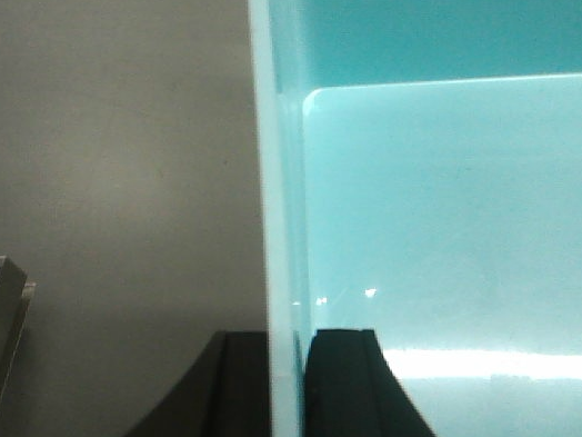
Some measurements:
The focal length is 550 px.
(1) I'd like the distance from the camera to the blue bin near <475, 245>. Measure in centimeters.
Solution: Approximately 20.0 centimeters.
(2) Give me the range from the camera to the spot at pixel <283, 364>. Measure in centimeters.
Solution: Approximately 8.7 centimeters.
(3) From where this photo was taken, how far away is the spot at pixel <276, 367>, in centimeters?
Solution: Approximately 8.7 centimeters.
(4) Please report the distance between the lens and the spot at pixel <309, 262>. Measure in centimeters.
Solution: Approximately 20.3 centimeters.
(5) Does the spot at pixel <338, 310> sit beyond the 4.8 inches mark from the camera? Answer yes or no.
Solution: Yes.
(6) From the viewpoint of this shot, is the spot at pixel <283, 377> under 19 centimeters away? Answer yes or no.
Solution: Yes.
